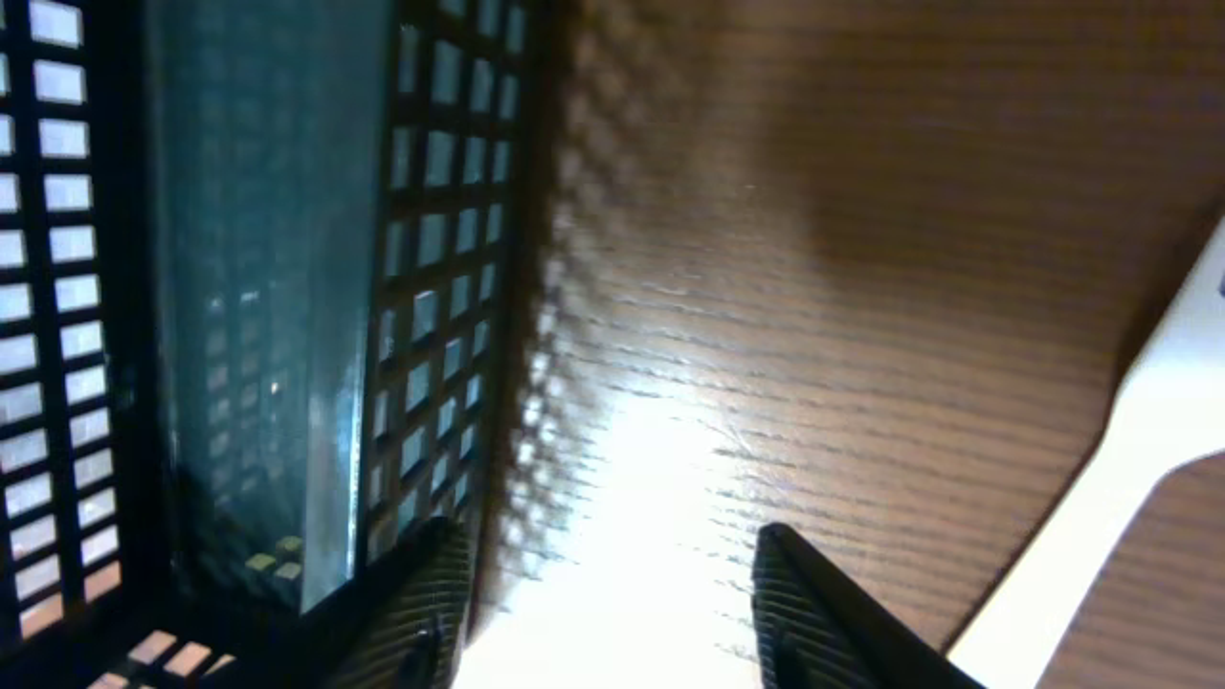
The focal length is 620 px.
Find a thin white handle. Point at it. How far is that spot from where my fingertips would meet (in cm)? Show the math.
Where the fingertips would meet: at (605, 570), depth ≈ 9.5 cm
Thin white handle: at (1002, 651), depth ≈ 14.8 cm
Ahead = object depth − fingertip depth = 14.8 − 9.5 = 5.3 cm
Right of the fingertips ≈ 9.5 cm
Down from the fingertips ≈ 4.0 cm
Straight-line distance = √(ahead² + right² + down²) = √(5.3² + 9.5² + 4.0²) = 11.6 cm
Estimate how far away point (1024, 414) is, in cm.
13.5
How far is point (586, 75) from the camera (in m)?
0.137
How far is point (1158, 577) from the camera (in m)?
0.137
